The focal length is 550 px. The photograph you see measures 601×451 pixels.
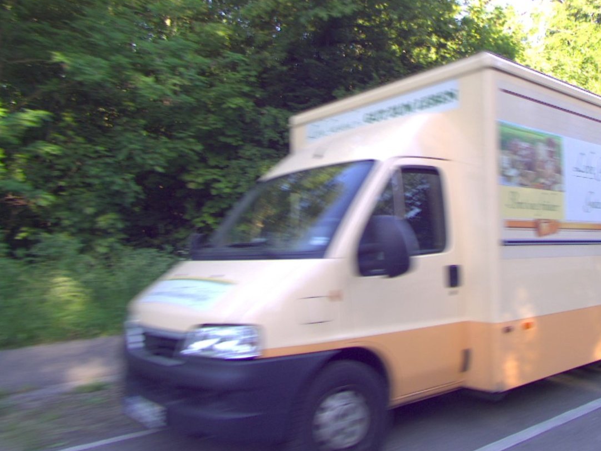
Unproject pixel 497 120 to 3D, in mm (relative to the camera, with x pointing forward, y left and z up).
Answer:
(3969, -1453, 743)

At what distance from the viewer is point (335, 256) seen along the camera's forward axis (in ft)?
11.2

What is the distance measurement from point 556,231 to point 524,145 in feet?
2.54

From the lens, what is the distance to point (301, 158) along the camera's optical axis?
476 centimetres

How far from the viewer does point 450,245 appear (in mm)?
4001

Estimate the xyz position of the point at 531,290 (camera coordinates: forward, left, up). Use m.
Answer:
(4.09, -1.77, -0.48)

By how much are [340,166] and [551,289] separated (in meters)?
1.95

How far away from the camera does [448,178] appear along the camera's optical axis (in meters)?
4.13

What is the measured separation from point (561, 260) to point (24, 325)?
6642 mm

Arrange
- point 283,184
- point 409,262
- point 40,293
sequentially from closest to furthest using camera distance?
point 409,262 → point 283,184 → point 40,293

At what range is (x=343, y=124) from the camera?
5.26m

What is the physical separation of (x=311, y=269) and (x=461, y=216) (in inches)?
56.7

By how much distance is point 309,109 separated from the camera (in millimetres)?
5709

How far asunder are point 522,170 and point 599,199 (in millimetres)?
1312

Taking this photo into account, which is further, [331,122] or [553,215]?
[331,122]

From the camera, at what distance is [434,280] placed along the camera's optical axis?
12.6 ft

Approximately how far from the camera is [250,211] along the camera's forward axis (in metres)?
4.88

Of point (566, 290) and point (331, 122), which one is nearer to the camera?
point (566, 290)

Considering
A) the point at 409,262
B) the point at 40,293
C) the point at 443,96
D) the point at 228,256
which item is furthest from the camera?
the point at 40,293

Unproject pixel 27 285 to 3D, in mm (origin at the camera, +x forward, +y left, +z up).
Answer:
(8449, 3950, -834)

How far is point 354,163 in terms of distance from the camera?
13.1ft

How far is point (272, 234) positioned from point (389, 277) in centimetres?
90
